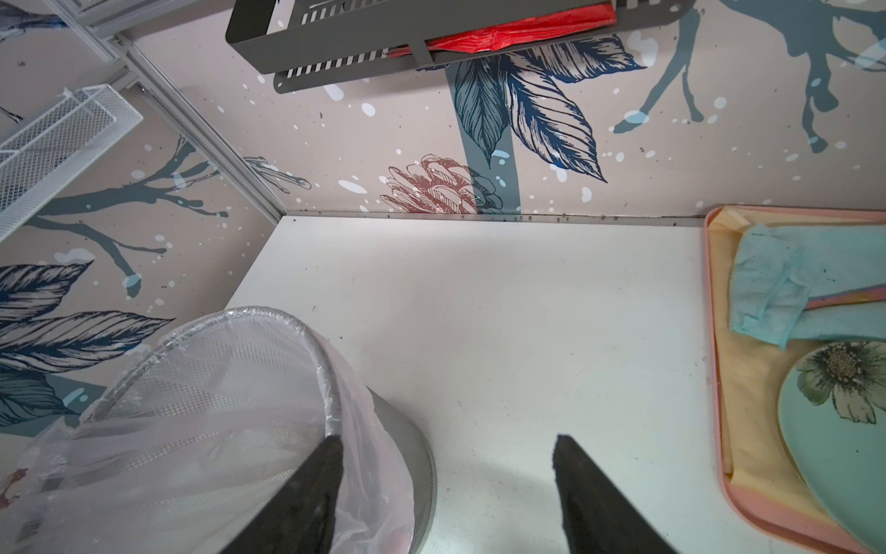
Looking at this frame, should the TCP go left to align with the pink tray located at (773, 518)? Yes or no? No.
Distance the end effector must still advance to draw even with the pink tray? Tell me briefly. Approximately 10.7 centimetres.
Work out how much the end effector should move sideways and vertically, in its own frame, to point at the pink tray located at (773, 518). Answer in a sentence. It's 31.1 centimetres right and 23.8 centimetres down.
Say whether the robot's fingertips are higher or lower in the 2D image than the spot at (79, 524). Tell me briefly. The robot's fingertips are higher in the 2D image.
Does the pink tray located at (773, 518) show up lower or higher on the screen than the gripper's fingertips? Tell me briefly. In the shot, the pink tray located at (773, 518) appears lower than the gripper's fingertips.
